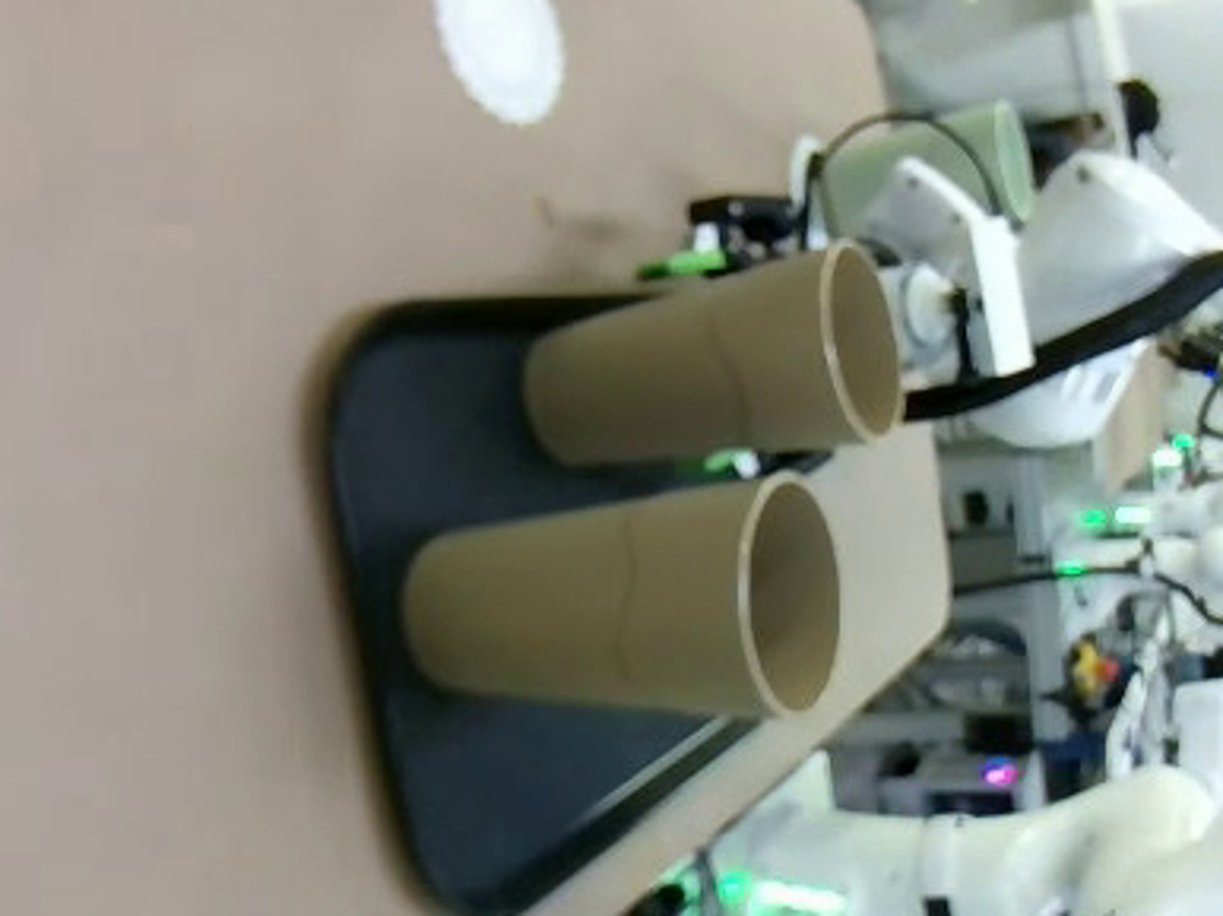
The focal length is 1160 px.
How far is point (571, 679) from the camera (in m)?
0.41
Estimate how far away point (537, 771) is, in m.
0.52
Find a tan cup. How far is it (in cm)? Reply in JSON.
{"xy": [689, 600], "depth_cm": 37.1}
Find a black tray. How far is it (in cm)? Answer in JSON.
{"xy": [514, 790], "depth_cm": 50.5}
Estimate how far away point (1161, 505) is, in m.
2.64
